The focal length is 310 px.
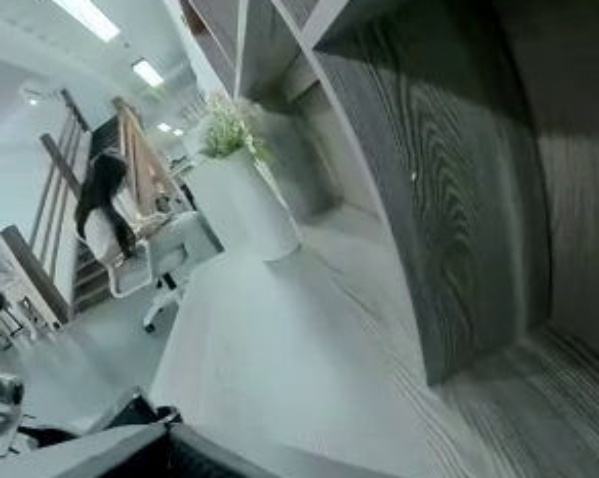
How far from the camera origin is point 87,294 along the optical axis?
8.829 feet

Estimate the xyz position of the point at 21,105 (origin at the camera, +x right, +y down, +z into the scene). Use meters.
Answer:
(-3.127, -1.773, 2.605)

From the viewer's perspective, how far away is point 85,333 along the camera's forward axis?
6.666 feet

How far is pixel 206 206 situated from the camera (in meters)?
1.474

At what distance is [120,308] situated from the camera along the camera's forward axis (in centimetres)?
224.1

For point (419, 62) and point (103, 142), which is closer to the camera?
point (419, 62)

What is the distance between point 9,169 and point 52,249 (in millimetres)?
1105

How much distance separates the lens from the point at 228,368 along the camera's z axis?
382mm

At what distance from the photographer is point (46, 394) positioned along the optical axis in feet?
4.228

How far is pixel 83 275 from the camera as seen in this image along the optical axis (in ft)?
9.260

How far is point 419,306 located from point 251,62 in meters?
0.355

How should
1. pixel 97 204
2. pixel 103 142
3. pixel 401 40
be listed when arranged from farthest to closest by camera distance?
pixel 103 142, pixel 97 204, pixel 401 40

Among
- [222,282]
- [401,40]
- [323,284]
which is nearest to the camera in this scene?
[401,40]

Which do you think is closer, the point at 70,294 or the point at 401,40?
the point at 401,40

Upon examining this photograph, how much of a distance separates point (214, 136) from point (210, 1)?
9.51 inches

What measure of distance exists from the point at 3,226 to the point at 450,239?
3.696 metres

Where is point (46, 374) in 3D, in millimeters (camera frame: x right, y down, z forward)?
(-1719, 970, 1556)

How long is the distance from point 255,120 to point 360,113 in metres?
0.485

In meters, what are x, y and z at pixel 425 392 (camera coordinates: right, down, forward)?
(0.113, 0.124, 0.257)

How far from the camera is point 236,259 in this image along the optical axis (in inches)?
30.95

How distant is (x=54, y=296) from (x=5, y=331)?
99.1 cm

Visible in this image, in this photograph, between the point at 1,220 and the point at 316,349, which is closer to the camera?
the point at 316,349

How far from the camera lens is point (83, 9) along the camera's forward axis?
5.387 ft
